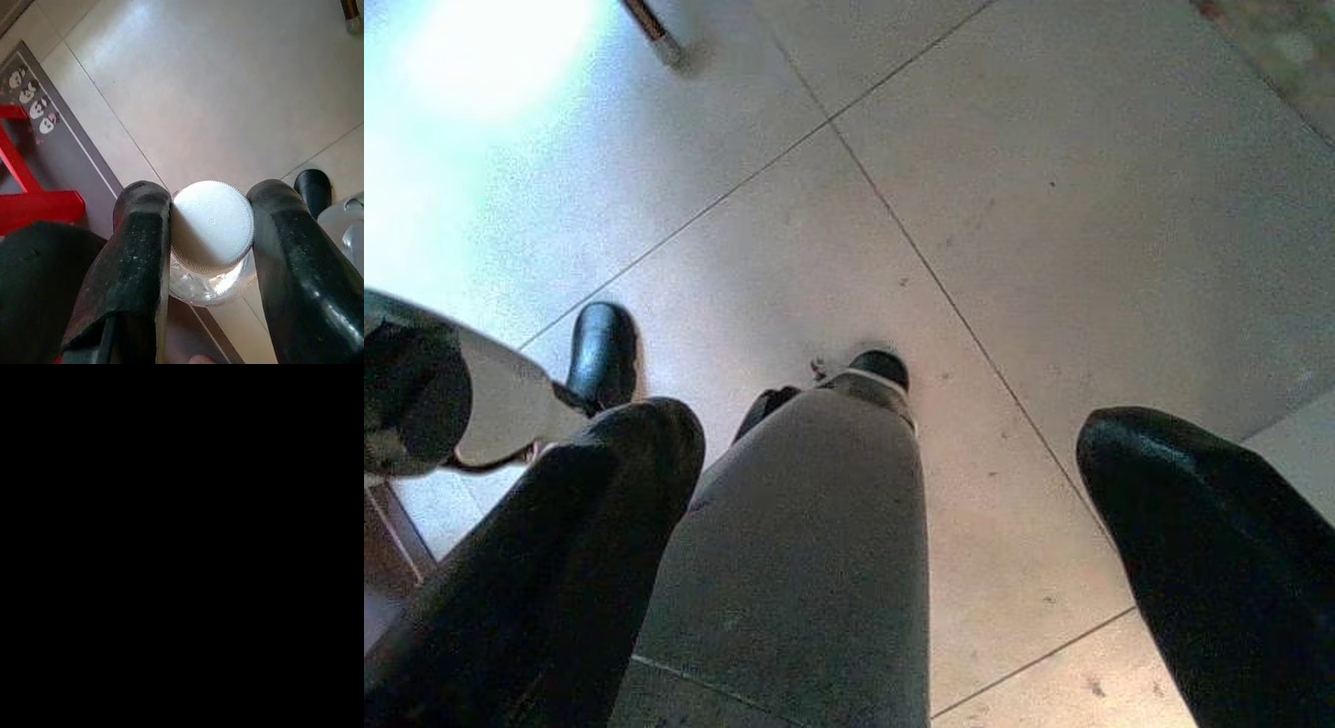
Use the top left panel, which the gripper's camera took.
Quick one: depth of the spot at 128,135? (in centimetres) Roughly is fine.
73
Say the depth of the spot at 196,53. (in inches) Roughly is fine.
26
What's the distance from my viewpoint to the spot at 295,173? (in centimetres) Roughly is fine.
61
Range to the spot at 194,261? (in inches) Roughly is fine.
4
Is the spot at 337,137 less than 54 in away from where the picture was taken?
Yes.
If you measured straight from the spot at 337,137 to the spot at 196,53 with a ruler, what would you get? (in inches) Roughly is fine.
14
